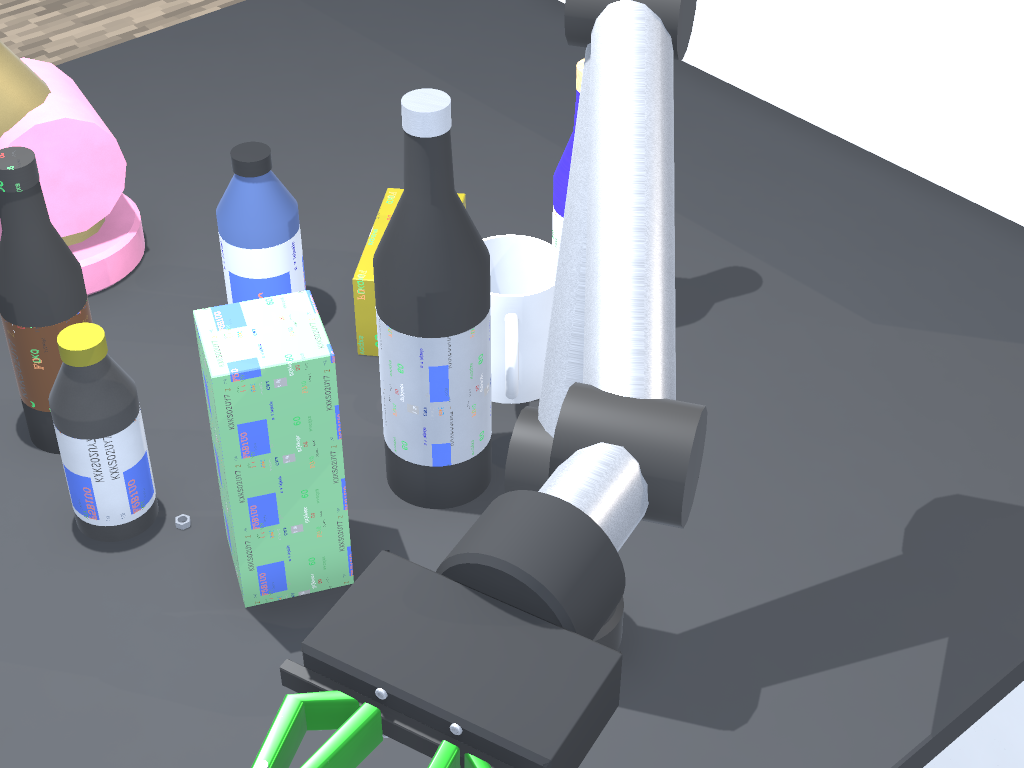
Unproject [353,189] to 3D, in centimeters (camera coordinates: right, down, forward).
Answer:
(-14.4, -17.7, 146.0)

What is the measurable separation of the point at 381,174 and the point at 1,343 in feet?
1.263

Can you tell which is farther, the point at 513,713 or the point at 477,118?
the point at 477,118

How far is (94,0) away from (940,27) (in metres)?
2.929

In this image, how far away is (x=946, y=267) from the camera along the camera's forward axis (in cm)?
136.4

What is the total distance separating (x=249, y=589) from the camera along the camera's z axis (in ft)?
3.428

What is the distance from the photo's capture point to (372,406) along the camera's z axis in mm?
1217

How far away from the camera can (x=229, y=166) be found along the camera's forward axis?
149.1 centimetres

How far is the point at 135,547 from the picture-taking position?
3.604ft

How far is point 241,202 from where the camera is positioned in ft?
3.927

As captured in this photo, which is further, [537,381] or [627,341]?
[537,381]

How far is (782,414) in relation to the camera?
1211 mm

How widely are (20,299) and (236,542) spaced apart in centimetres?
23.4

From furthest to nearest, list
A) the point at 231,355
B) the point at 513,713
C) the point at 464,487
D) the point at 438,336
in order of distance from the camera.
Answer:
the point at 464,487, the point at 438,336, the point at 231,355, the point at 513,713

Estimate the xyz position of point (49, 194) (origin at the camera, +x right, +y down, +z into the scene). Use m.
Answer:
(-0.365, -0.150, 1.271)

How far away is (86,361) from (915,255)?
2.354ft

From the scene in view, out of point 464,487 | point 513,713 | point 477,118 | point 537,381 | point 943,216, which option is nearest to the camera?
point 513,713

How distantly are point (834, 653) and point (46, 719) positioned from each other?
492mm

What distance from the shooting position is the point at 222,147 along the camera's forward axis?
4.982 ft

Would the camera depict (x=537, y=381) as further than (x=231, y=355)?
Yes

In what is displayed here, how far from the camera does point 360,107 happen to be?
62.17 inches

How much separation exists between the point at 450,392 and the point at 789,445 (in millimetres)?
274

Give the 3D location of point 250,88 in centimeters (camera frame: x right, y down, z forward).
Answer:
(-26.2, -29.6, 160.9)
